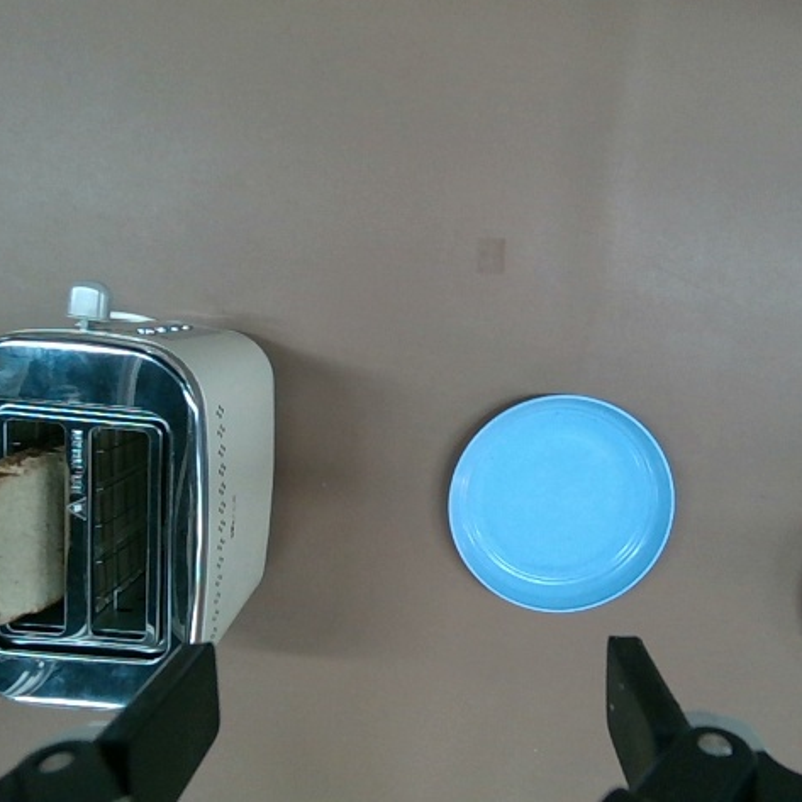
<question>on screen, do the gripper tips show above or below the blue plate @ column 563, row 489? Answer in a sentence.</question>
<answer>In the image, the gripper tips are below the blue plate @ column 563, row 489.</answer>
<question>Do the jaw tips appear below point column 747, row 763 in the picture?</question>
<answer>No.</answer>
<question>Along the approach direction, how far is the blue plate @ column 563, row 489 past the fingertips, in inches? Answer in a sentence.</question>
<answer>Along the tool axis, the blue plate @ column 563, row 489 sits beyond the tool tip by 16.7 in.</answer>
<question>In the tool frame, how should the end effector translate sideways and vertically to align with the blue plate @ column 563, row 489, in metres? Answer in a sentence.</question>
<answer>The sideways and vertical offset from the gripper's axis to the blue plate @ column 563, row 489 is 0.104 m to the right and 0.054 m down.</answer>
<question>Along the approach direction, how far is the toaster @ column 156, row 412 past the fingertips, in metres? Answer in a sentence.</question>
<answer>Along the gripper's pointing direction, the toaster @ column 156, row 412 lies ahead of the fingertips by 0.238 m.</answer>
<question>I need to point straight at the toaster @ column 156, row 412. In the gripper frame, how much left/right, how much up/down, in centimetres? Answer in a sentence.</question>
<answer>The alignment correction needed for the toaster @ column 156, row 412 in the gripper's frame is 17.4 cm to the left and 3.5 cm up.</answer>
